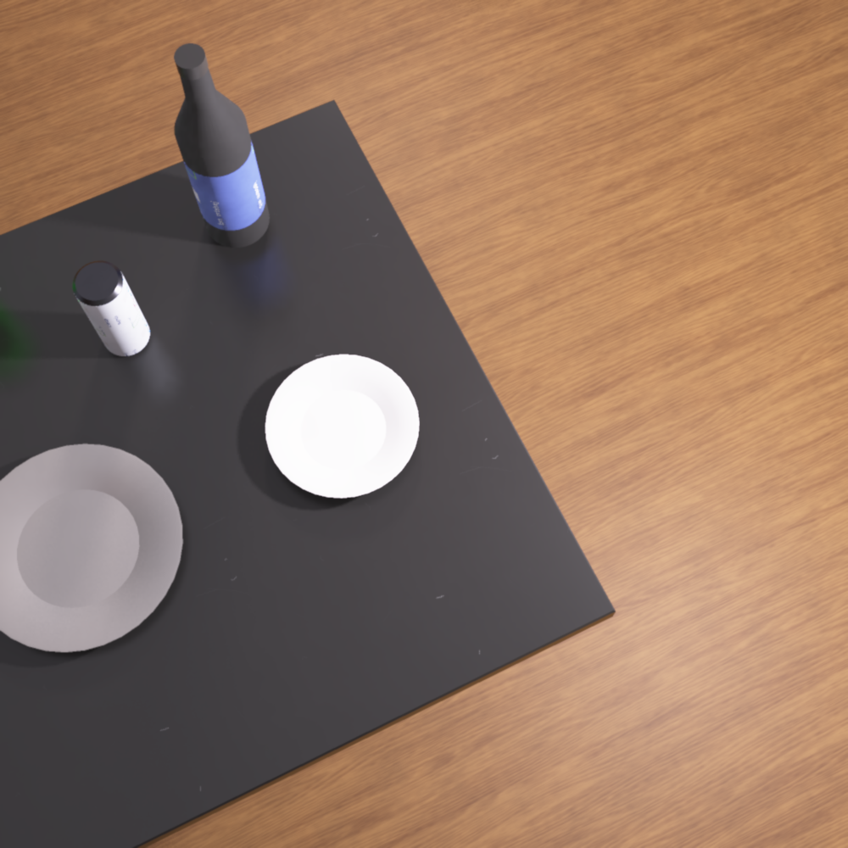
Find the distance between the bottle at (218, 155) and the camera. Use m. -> 1.25 m
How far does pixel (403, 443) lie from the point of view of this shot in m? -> 1.32 m
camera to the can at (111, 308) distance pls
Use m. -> 1.27 m
